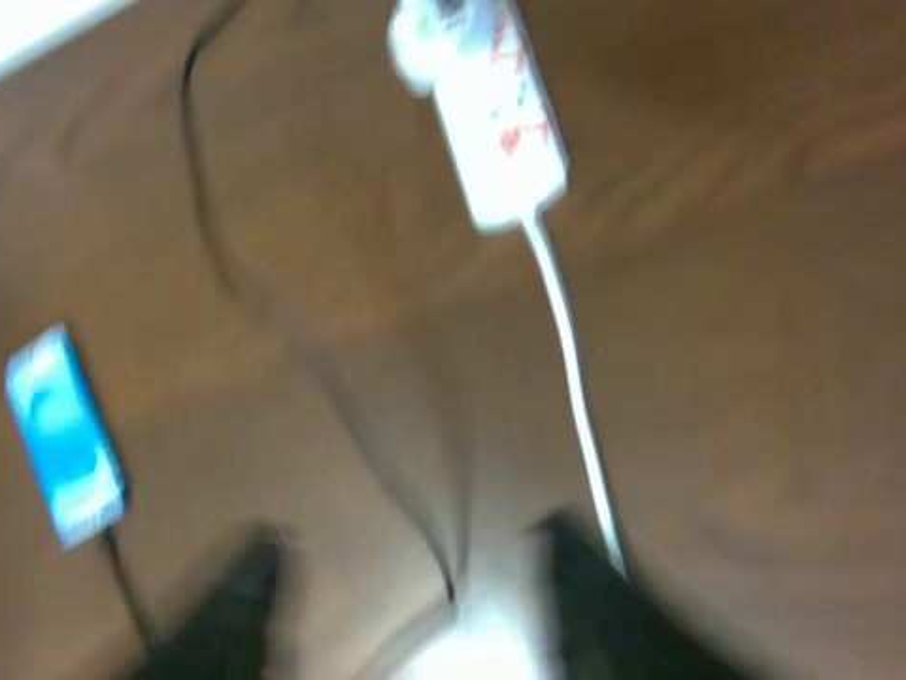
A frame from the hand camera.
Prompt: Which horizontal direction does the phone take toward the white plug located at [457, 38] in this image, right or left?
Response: Right

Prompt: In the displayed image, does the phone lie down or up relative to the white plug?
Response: Down

